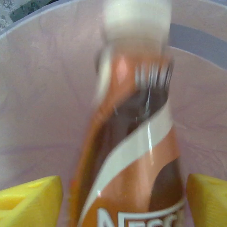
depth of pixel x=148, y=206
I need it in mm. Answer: about 69 mm
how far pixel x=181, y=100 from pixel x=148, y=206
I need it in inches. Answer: about 8.0 in
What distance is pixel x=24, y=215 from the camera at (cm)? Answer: about 6.2 cm
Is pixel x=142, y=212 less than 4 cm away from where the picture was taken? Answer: no
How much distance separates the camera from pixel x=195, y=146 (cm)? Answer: about 27.6 cm
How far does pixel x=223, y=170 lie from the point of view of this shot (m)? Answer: about 0.228 m
